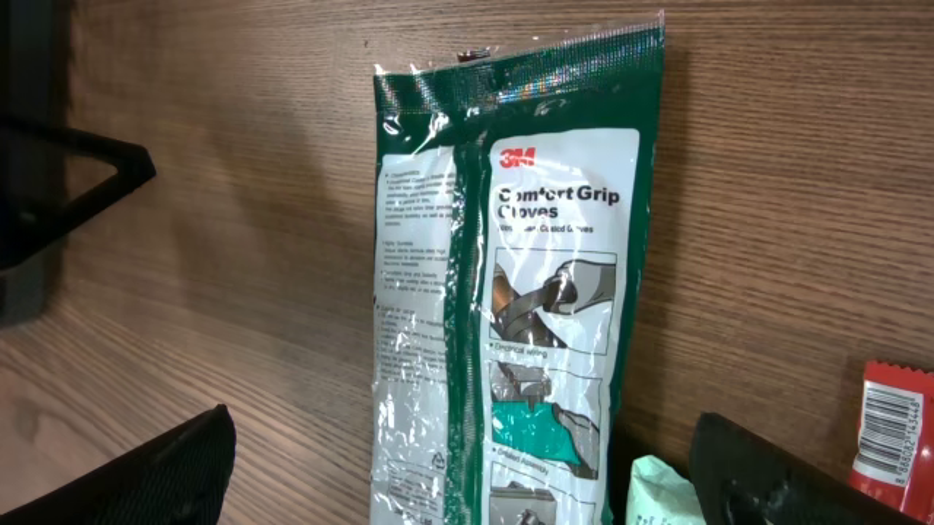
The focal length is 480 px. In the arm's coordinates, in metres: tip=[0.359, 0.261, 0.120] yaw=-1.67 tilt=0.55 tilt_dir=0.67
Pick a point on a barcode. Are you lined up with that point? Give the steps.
Barcode: at (890, 429)
Spot straight below the gripper: (563, 341)
Gap right in the picture ~ 0.109 m
Gap up in the picture ~ -0.025 m
Picture right, in the arm's axes = (cos(yaw), sin(yaw)) = (cos(-1.67), sin(-1.67)) = (-0.099, -0.995)
Picture up, in the arm's axes = (-sin(yaw), cos(yaw)) = (0.995, -0.099)
Move = gap right * picture right + gap up * picture up = 0.109 * (-0.099, -0.995) + (-0.025) * (0.995, -0.099) = (-0.036, -0.106) m
Target = tip + move = (0.359, 0.261) + (-0.036, -0.106) = (0.323, 0.155) m
Length of the move = sqrt((-0.036)**2 + (-0.106)**2) = 0.112 m
Lined up (within 0.02 m)? 0.112 >= 0.02, so no
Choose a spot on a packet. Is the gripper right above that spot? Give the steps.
Packet: at (517, 130)
Spot straight below the gripper: (563, 341)
Gap right in the picture ~ -0.024 m
Gap up in the picture ~ 0.088 m
Picture right, in the arm's axes = (cos(yaw), sin(yaw)) = (cos(-1.67), sin(-1.67)) = (-0.099, -0.995)
Picture up, in the arm's axes = (-sin(yaw), cos(yaw)) = (0.995, -0.099)
Move = gap right * picture right + gap up * picture up = -0.024 * (-0.099, -0.995) + 0.088 * (0.995, -0.099) = (0.090, 0.015) m
Target = tip + move = (0.359, 0.261) + (0.090, 0.015) = (0.449, 0.276) m
Length of the move = sqrt(0.090**2 + 0.015**2) = 0.091 m
Lined up (within 0.02 m)? 0.091 >= 0.02, so no
